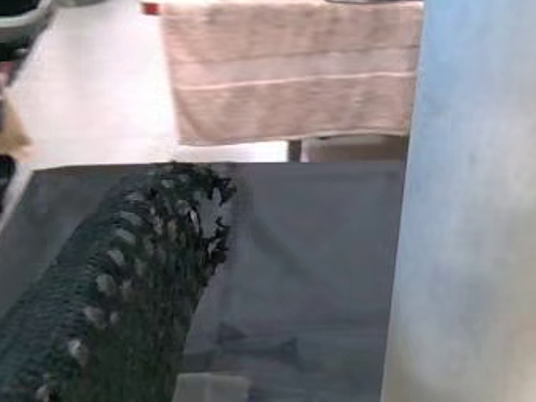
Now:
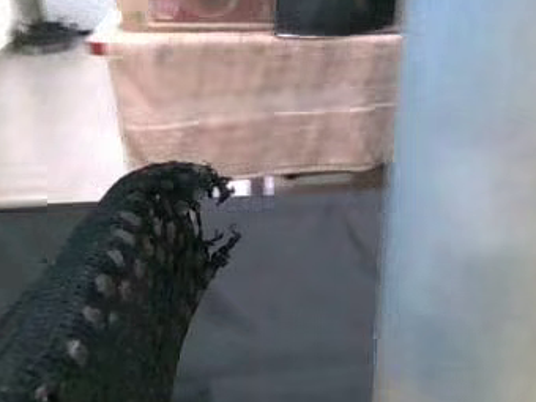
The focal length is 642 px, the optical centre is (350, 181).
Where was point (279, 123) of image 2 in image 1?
[326, 86]
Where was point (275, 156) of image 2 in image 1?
[319, 119]
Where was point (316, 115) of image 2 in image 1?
[361, 79]
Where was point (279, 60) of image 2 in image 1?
[328, 24]
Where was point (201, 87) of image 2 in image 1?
[250, 49]
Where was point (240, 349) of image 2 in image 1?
[323, 305]
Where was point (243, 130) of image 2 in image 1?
[290, 91]
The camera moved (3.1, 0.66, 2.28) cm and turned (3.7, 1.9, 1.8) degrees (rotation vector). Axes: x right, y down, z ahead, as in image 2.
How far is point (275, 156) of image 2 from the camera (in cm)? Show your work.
In image 1: (319, 119)
Lens distortion: small
Without the rotation = (319, 119) rotated by (-3.7, -1.9, -1.8) degrees = (297, 162)
Disparity in x = 297 − 275 = 22 px
Pixels from centre = 297 − 350 = -53 px
Depth = (focal length × move right − pixels from centre × move ahead) / disparity = (642 × 3.1 − (-53) × 2.28) / 22 = (1990.2 − (-120.84)) / 22 = 2111.04 / 22 = 96.0 cm
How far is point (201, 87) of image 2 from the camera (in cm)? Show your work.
In image 1: (250, 49)
Lens distortion: small
Without the rotation = (250, 49) rotated by (-3.7, -1.9, -1.8) degrees = (226, 95)
Disparity in x = 226 − 201 = 25 px
Pixels from centre = 226 − 350 = -124 px
Depth = (focal length × move right − pixels from centre × move ahead) / disparity = (642 × 3.1 − (-124) × 2.28) / 25 = (1990.2 − (-282.72)) / 25 = 2272.92 / 25 = 90.9 cm
